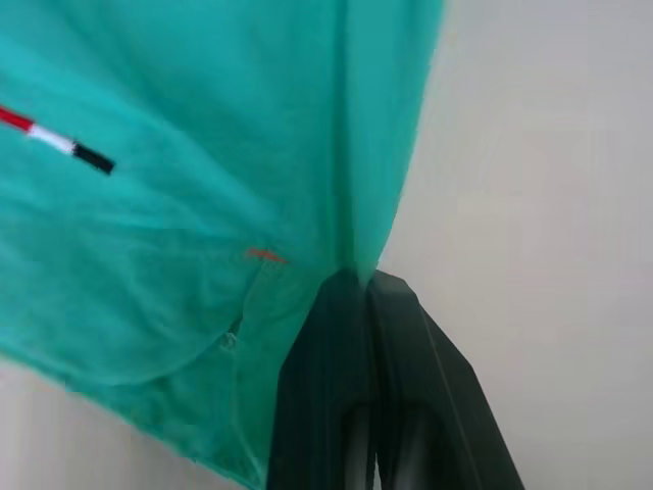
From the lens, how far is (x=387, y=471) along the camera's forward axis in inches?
2.55

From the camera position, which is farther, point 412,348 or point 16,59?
point 16,59

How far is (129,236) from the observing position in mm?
134

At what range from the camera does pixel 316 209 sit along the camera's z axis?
0.345 ft

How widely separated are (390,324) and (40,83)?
0.462 feet

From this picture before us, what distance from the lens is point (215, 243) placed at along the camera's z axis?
12.3cm

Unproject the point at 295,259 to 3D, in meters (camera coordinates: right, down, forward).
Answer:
(-0.009, 0.004, 0.110)

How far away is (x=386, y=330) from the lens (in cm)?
6.8

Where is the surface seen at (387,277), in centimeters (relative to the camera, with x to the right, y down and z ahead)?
(1.3, 0.7, 8.5)

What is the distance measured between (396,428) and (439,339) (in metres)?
0.017

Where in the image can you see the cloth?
[204,204]

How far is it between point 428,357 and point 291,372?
2.2cm

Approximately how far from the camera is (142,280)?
0.437 feet

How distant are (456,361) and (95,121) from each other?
13.3 centimetres

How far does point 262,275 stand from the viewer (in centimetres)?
11.6

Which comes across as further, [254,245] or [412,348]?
[254,245]

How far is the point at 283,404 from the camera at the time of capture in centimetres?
6.1
